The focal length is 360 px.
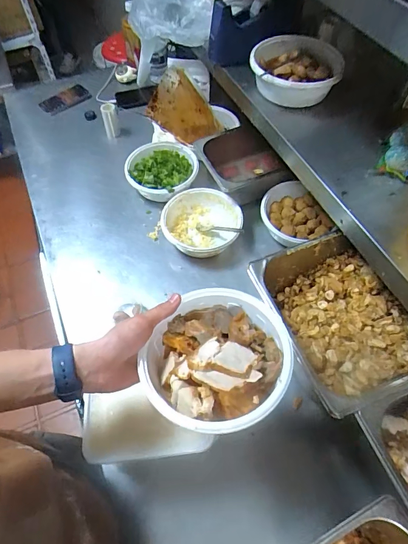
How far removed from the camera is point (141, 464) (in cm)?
58.3

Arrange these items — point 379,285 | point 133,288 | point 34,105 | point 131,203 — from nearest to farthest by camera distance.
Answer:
1. point 379,285
2. point 133,288
3. point 131,203
4. point 34,105

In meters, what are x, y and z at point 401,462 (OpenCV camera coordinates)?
(0.282, 0.272, 0.517)

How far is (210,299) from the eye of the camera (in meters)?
0.461

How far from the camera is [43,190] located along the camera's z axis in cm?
91.7

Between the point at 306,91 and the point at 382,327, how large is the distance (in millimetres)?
425

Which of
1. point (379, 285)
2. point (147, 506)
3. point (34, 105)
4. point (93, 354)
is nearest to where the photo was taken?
point (93, 354)

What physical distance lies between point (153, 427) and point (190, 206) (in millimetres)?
529

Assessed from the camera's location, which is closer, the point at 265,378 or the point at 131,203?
the point at 265,378

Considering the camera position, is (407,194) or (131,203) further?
(131,203)

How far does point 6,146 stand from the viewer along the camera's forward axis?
78.72 inches

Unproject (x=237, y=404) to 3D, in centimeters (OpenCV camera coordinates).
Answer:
(3.6, 14.3, 38.9)

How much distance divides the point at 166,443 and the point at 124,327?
174mm

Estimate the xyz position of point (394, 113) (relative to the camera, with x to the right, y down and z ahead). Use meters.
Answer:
(0.328, -0.273, 0.625)

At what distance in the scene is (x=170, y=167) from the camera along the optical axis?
885mm

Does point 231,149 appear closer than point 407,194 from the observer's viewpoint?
No

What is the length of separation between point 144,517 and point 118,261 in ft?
1.555

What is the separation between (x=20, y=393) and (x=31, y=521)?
12.8 centimetres

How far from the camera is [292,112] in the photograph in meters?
0.697

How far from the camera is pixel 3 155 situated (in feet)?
6.721

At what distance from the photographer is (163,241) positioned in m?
0.816

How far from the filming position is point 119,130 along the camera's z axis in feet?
3.449

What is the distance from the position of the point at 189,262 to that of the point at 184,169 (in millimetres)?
253
